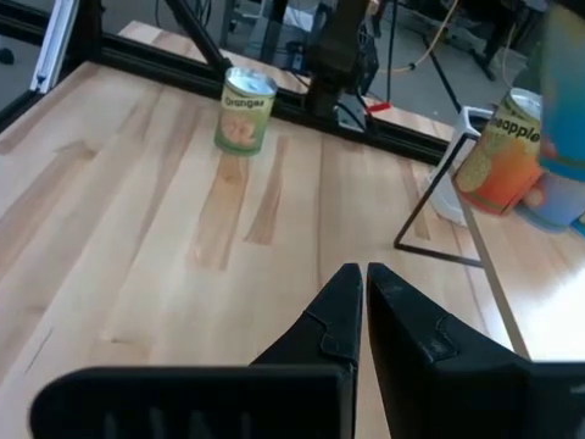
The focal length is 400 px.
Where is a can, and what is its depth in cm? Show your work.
Pixel: (250, 85)
Opposite edges: (238, 154), (253, 70)
Size in the image = √((253 − 238)² + (154 − 70)²) = 85 px
Real size ≈ 11.2 cm
Depth = focal length × real size ÷ size in the image = 400 × 11.2 ÷ 85 = 52.7 cm
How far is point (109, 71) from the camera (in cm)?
59.1
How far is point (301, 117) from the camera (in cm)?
65.8
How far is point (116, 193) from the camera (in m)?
0.433
